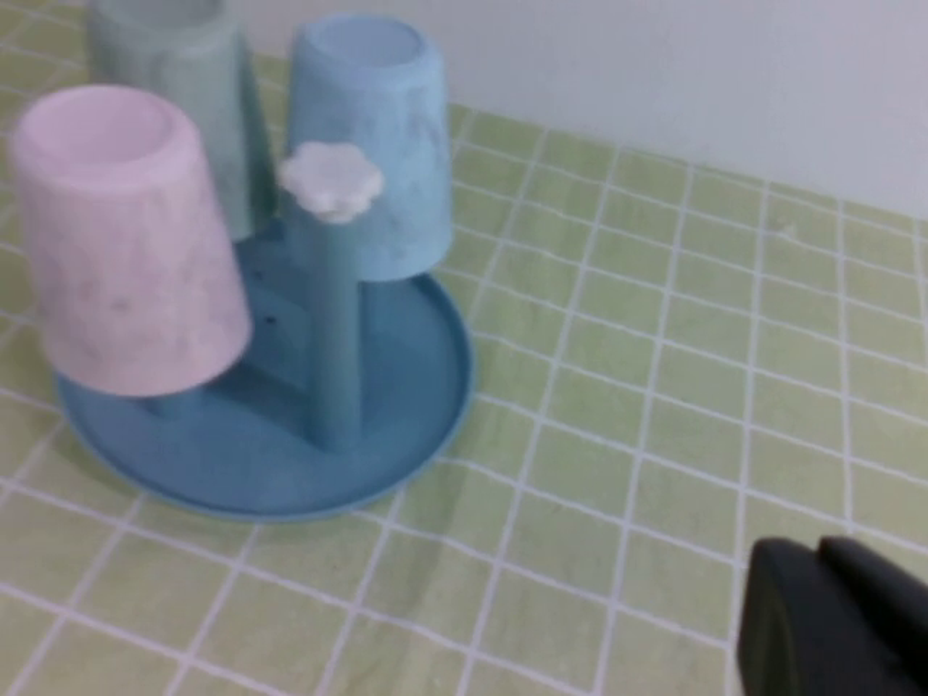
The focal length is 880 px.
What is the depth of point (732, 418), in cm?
43.8
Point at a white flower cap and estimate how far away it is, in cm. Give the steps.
Pixel: (331, 180)
Endpoints: (298, 146), (363, 211)
Span in pixels = sqrt((363 - 298)**2 + (211 - 146)**2) = 92 px
True span ~ 3.2 cm
Depth = focal length * true span / span in pixels = 880 * 3.2 / 92 = 30.6 cm
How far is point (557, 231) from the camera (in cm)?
51.5
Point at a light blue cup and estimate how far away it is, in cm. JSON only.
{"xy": [370, 138], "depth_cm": 32.9}
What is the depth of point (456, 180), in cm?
53.2
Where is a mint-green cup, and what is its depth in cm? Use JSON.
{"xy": [176, 87], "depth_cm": 32.3}
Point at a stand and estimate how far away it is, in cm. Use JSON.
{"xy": [413, 370], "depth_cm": 42.2}
